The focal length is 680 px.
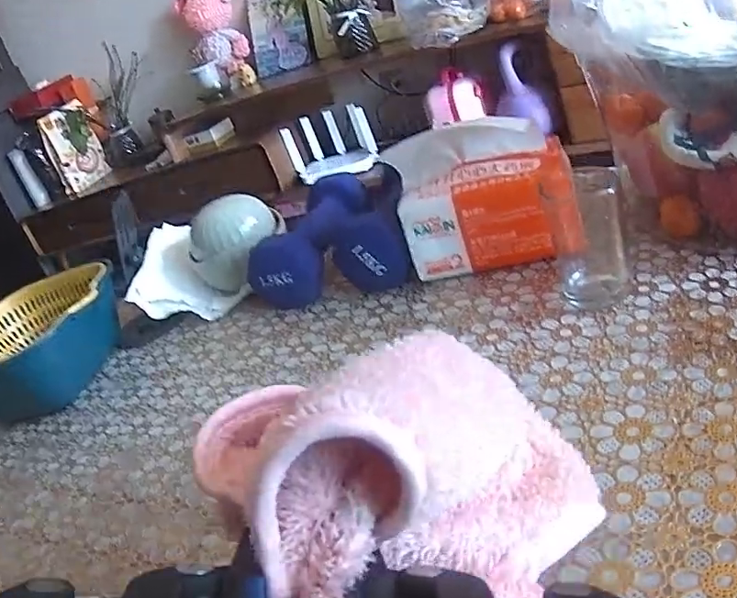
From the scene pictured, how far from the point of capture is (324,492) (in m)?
0.113

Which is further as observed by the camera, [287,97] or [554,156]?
[287,97]

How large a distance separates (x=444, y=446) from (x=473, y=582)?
30 mm

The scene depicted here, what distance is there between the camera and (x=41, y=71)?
96.09 inches

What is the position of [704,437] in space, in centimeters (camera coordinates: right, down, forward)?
(16.7, 6.4, 30.4)

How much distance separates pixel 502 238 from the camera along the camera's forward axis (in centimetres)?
49.5

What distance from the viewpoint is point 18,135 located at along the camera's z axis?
2.426 metres

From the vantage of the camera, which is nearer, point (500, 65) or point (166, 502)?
point (166, 502)

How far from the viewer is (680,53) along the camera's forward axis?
1.198ft

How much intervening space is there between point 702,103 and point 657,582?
30.5 centimetres

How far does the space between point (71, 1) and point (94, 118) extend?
1.566 ft

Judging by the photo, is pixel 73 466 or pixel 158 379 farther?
pixel 158 379

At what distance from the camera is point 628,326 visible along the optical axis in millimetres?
402

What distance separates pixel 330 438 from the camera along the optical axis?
0.375 ft

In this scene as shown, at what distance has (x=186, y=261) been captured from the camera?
2.168 feet

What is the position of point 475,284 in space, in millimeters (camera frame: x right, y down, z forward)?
(80, -11, 506)

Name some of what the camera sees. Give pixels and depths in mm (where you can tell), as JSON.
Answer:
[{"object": "fluffy pink towel", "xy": [444, 459], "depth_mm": 119}, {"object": "blue-and-yellow basket", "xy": [30, 341]}]

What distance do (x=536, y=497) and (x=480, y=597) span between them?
4.3cm
